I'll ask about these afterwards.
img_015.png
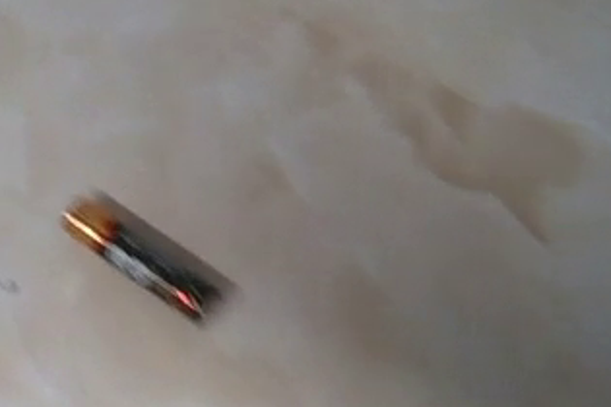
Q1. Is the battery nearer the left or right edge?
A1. Left

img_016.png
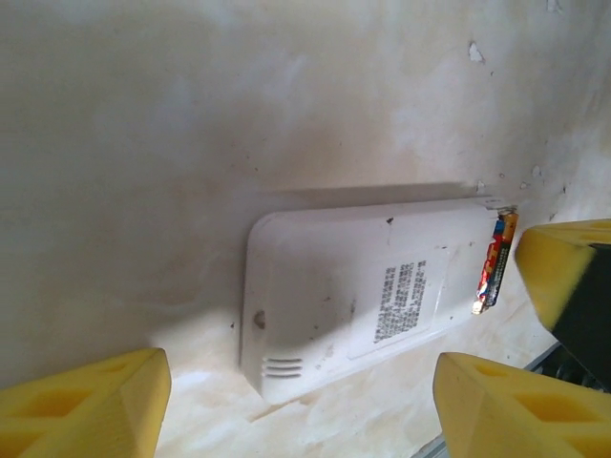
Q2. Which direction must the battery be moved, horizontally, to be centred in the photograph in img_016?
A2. Left

